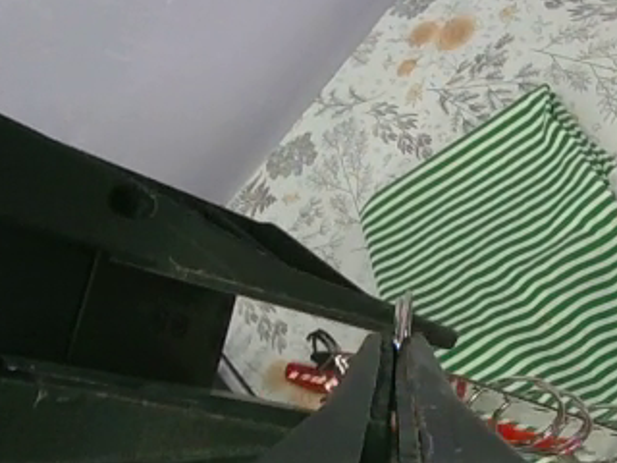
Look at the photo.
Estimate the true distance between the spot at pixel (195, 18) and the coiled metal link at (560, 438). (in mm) Roughly 538 millimetres.
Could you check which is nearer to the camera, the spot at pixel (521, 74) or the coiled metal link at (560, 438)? The coiled metal link at (560, 438).
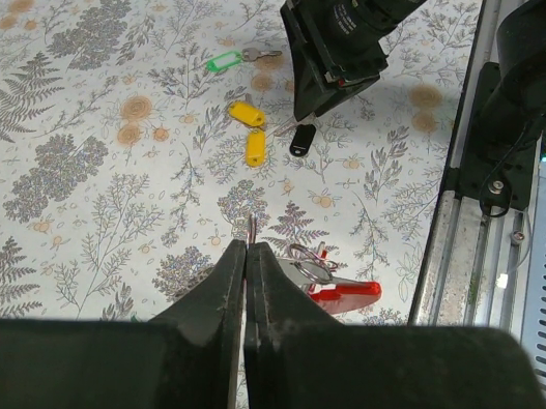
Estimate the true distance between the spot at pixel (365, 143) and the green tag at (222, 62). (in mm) Roughly 218 millimetres.
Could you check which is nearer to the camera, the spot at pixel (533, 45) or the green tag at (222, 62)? The spot at pixel (533, 45).
